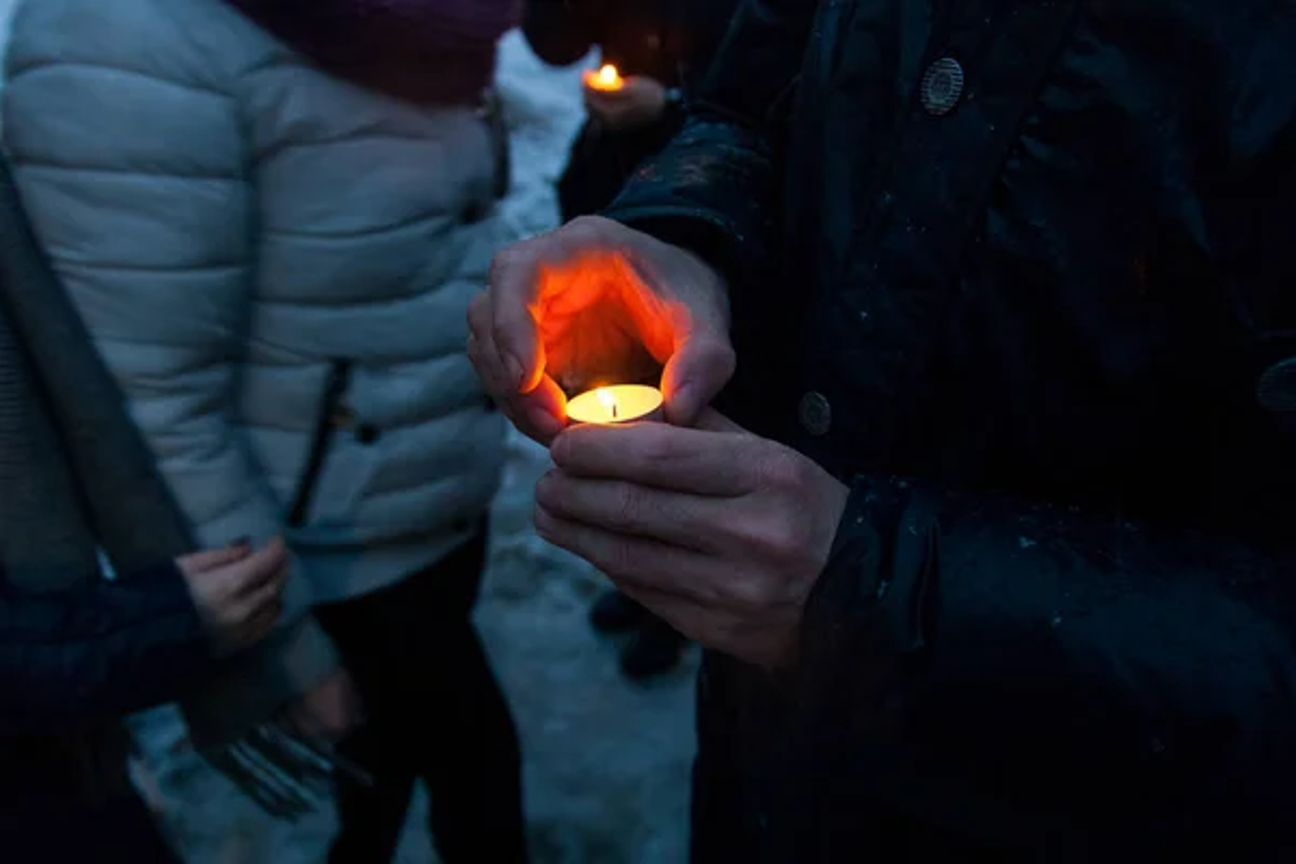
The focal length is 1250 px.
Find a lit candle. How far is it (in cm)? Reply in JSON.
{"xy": [616, 405], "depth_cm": 53.7}
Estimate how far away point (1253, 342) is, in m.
0.449
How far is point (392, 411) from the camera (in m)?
0.765
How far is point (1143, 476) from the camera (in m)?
0.500
